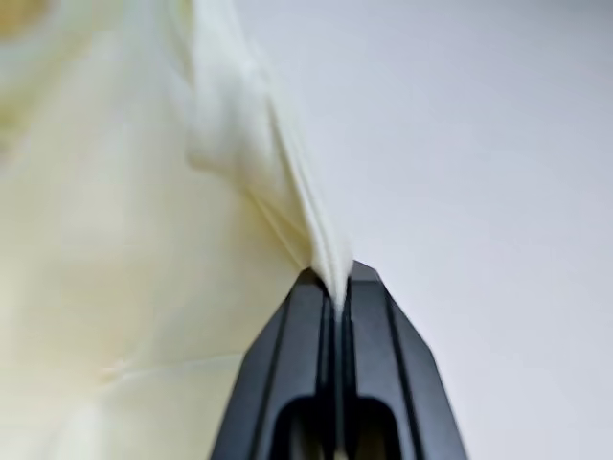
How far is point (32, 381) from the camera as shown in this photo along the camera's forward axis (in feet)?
0.551

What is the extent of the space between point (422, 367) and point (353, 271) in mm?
27

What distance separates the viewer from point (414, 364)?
0.061m

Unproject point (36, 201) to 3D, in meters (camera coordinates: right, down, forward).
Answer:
(-0.169, -0.027, 0.176)

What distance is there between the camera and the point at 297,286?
7.4 centimetres

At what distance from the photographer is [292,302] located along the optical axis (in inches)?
2.74

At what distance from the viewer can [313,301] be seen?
0.070 meters

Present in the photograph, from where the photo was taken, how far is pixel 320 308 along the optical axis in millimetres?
69

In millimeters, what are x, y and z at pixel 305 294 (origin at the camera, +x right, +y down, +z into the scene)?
(-2, 12, 71)

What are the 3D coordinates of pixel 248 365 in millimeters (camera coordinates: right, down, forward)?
(-14, 25, 62)

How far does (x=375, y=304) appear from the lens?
0.069m

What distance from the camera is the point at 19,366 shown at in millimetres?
166

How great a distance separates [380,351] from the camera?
6.2cm

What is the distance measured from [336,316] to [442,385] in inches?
1.03
